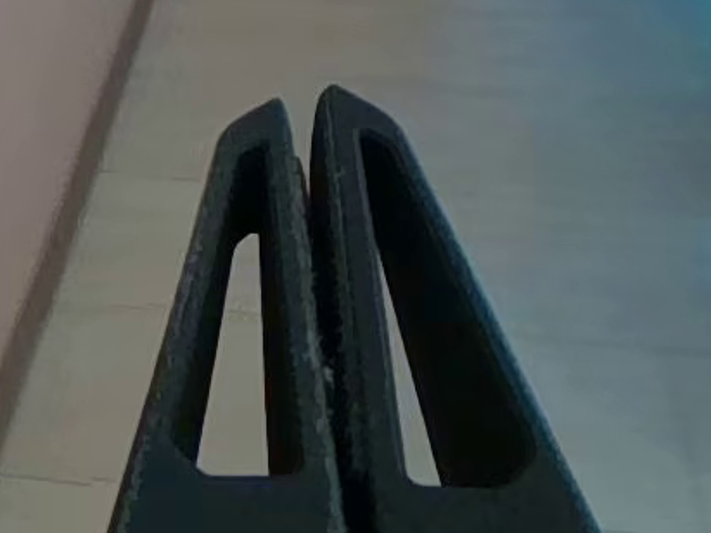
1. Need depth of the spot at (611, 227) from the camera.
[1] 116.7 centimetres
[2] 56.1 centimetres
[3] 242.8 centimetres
1
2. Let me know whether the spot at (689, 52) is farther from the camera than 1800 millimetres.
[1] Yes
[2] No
2
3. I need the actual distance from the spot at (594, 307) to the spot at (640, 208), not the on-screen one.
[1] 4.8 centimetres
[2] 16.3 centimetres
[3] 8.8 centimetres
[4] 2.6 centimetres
2
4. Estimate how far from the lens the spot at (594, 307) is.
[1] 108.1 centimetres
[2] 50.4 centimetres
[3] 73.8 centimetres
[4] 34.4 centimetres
1
